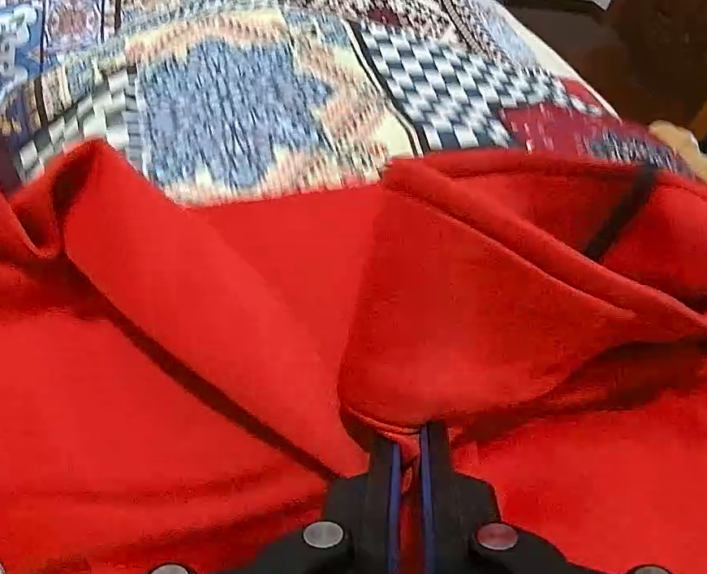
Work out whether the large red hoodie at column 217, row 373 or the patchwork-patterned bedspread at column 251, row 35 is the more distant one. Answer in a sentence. The farther one is the patchwork-patterned bedspread.
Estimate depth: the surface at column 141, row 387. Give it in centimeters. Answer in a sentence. It's 14.5 centimetres away.
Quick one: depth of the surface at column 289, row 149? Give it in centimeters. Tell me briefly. Roughly 27.3 centimetres.
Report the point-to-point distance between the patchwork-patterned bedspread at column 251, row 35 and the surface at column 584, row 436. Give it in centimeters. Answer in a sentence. It's about 32.5 centimetres.
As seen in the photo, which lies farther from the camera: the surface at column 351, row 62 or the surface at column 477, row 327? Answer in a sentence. It's the surface at column 351, row 62.
